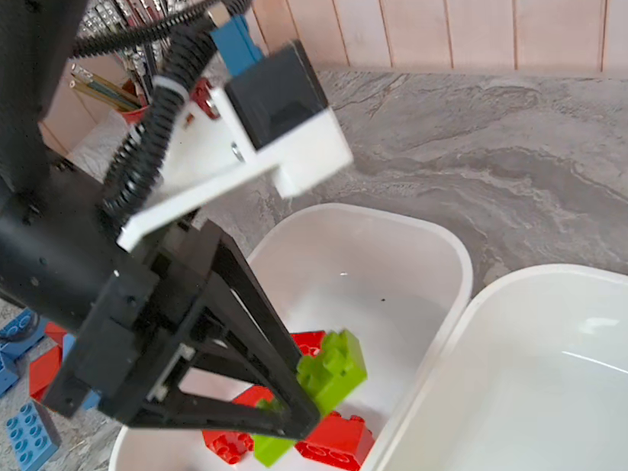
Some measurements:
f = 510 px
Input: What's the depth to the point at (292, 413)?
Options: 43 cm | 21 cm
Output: 21 cm
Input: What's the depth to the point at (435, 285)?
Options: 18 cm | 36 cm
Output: 36 cm
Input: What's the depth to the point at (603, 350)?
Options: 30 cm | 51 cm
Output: 30 cm
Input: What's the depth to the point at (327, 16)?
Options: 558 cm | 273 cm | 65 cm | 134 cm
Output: 65 cm
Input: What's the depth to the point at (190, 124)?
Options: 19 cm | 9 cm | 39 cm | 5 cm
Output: 19 cm
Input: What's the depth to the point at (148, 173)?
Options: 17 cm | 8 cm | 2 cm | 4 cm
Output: 17 cm
